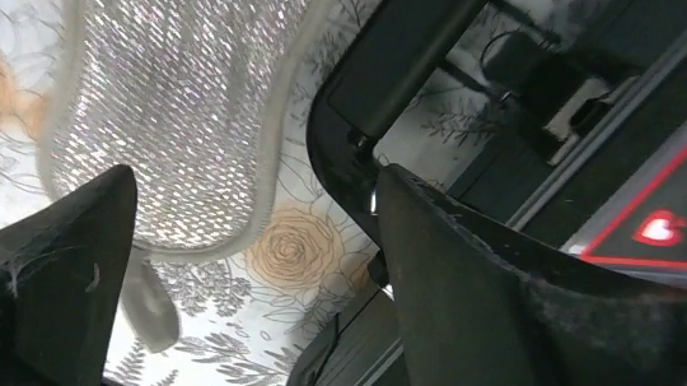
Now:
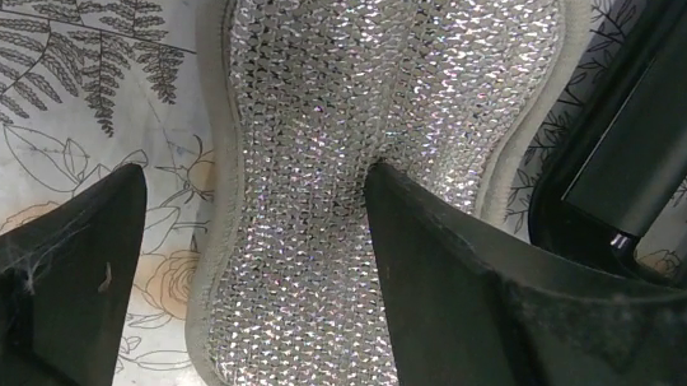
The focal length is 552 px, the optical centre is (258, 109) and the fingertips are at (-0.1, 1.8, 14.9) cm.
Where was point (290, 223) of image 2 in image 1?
[115, 76]
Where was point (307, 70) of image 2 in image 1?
out of view
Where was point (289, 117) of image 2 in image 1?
out of view
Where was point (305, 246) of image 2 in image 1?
[130, 99]
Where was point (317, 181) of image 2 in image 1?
[139, 49]
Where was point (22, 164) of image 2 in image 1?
out of view
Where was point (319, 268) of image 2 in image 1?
[141, 120]
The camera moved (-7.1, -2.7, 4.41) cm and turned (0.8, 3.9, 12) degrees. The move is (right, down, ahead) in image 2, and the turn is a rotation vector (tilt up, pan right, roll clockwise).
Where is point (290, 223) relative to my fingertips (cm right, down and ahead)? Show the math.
In image 1: (115, 76)
Lens distortion: small
With the camera's turn undone = (115, 76) rotated by (-0.8, -3.9, -12) degrees = (71, 118)
Parallax in x = 71 - 290 = -219 px
Pixels from centre = 71 - 258 = -187 px
Depth = (focal length · move right - pixels from centre · move ahead) / parallax = (552 · (-7.1) - (-187) · 4.41) / (-219) = (-3919.2 - (-824.67)) / (-219) = -3094.53 / (-219) = 14.1 cm
Right of the camera = (x - centre x) · depth / focal length = (290 - 258) · 14.1 / 552 = 0.8 cm
Down from the camera = (y - centre y) · depth / focal length = (223 - 109) · 14.1 / 552 = 2.9 cm
From the fingertips = (right, down, depth) - fingertips = (0.8, 2.9, 14.1) - (-0.1, 1.8, 14.9) = (0.9, 1.1, -0.8) cm
Between the fingers? yes
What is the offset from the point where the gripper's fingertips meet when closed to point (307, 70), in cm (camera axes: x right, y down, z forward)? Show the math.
In image 1: out of view, so can't triangulate
Depth ≈ 13.0 cm
Right of the camera = (x - centre x) · depth / focal length = (307 - 258) · 13.0 / 552 = 1.2 cm
Down from the camera = (y - centre y) · depth / focal length = (70 - 109) · 13.0 / 552 = -0.9 cm
From the fingertips = (right, down, depth) - fingertips = (1.2, -0.9, 13.0) - (-0.1, 1.8, 14.9) = (1.3, -2.7, -1.9) cm
Between the fingers? no
